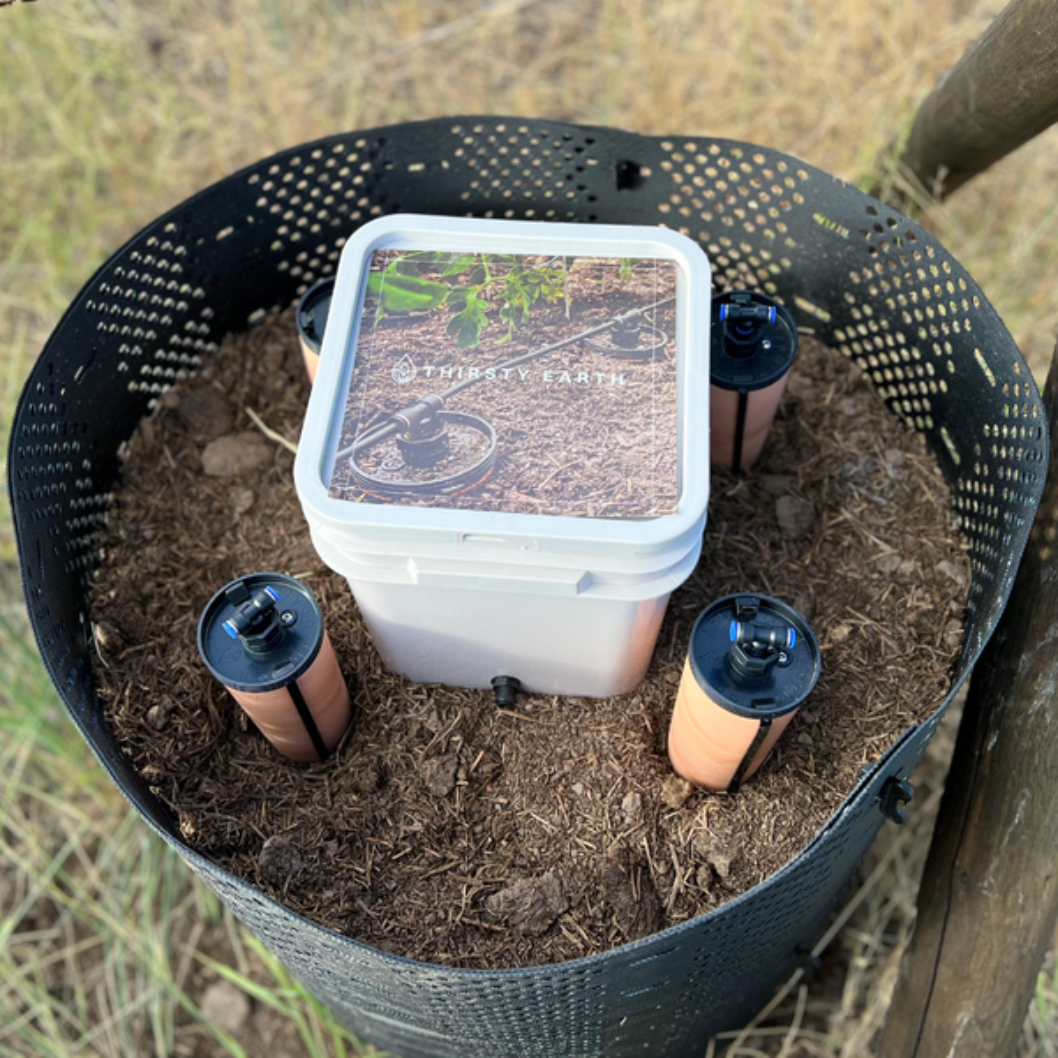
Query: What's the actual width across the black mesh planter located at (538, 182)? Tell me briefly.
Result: About 68.5 centimeters, judging by the image.
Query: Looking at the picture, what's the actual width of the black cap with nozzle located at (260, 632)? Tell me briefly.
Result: Around 8.0 centimeters across.
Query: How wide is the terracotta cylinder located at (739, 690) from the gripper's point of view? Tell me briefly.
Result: I'd estimate 7.4 centimeters.
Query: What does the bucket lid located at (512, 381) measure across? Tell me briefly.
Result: 25.1 centimeters, roughly.
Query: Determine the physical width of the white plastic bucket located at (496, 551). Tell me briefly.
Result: Approximately 25.3 centimeters.
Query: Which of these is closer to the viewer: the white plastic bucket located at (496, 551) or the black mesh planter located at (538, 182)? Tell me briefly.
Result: I'd say the white plastic bucket.
